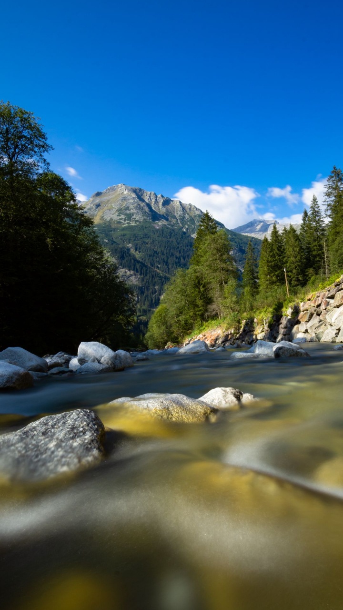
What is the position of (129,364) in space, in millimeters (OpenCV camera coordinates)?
(-1753, 2514, 12500)

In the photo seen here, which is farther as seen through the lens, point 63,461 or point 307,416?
point 307,416

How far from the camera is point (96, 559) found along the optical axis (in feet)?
5.39

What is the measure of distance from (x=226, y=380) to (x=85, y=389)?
347 centimetres

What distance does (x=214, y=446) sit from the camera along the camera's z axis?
3.15m

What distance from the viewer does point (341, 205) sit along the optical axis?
5297cm

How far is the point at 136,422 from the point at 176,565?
2.25m

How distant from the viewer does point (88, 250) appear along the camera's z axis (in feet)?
78.4

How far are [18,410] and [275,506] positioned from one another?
4531 mm

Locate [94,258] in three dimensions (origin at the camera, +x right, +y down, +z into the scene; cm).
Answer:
(-684, -410, 2625)

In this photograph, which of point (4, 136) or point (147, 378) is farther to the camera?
point (4, 136)

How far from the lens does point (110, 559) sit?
64.7 inches

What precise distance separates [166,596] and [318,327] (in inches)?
942

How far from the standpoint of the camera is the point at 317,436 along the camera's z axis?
329cm

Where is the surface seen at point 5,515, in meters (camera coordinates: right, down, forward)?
(-1.14, 1.45, 2.04)

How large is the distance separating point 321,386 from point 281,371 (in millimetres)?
2293

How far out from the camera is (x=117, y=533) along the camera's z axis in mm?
1862

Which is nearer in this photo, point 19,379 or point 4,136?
point 19,379

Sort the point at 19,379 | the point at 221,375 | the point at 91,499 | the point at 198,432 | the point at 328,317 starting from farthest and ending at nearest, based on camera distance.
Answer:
the point at 328,317, the point at 221,375, the point at 19,379, the point at 198,432, the point at 91,499

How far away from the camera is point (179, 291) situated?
4672 centimetres

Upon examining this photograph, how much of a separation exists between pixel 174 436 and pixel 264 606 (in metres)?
2.13

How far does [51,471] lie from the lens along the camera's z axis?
8.41 ft

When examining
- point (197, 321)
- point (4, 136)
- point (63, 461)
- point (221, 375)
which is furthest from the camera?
point (197, 321)
